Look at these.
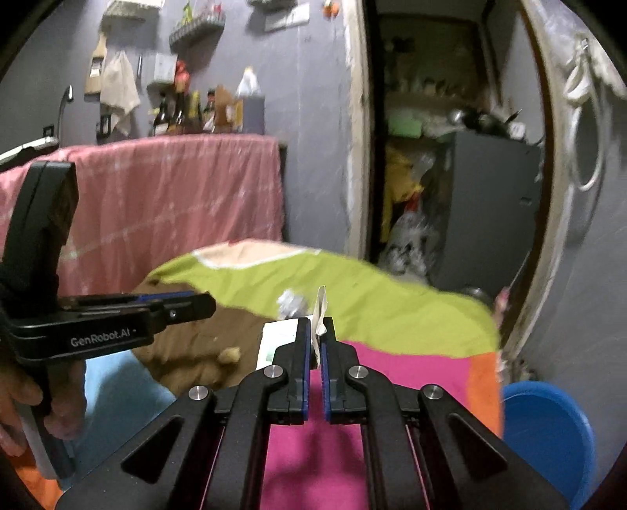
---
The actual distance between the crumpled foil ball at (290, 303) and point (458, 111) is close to 1.986 meters.
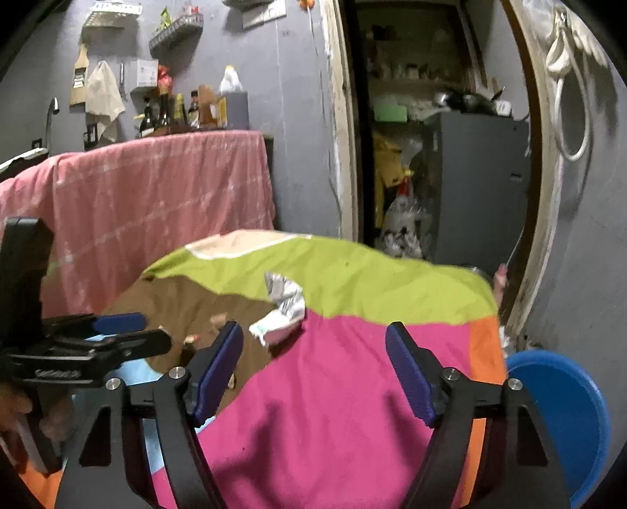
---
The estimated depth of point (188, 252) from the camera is 0.370 meters.
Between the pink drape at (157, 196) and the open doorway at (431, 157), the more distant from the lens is the open doorway.
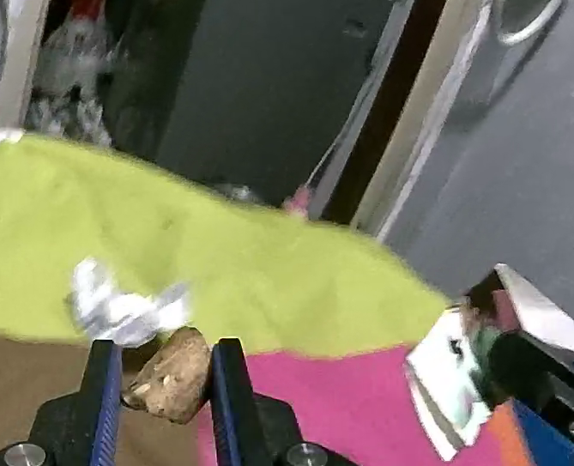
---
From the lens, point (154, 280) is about 0.279 meters away.
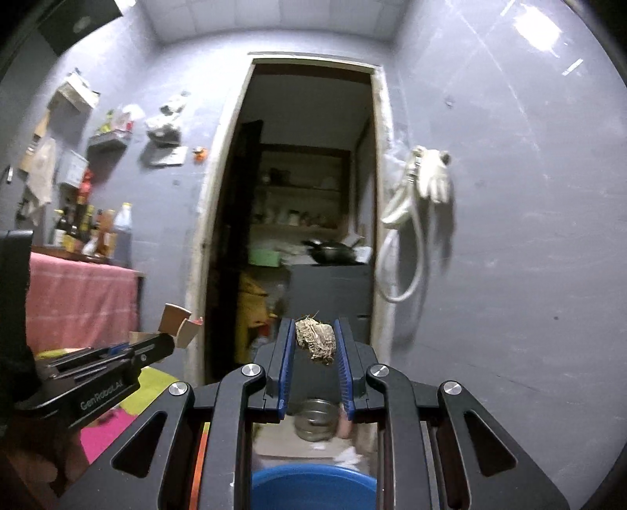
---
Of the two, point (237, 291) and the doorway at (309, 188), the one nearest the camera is point (237, 291).
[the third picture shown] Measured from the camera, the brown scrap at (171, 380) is 0.113 meters away.
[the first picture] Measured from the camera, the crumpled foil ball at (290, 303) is 0.248 meters away.
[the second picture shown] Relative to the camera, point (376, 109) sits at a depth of 1.483 meters.
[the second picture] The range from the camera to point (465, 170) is 0.828 meters.
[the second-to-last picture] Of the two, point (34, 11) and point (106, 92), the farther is point (106, 92).
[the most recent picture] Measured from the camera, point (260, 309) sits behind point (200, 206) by 0.917 meters.
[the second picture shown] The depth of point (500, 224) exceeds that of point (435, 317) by 0.658 meters.
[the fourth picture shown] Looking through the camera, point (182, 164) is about 0.841 meters away.
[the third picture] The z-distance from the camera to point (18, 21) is 0.579 meters.
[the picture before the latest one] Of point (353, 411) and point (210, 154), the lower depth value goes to point (353, 411).
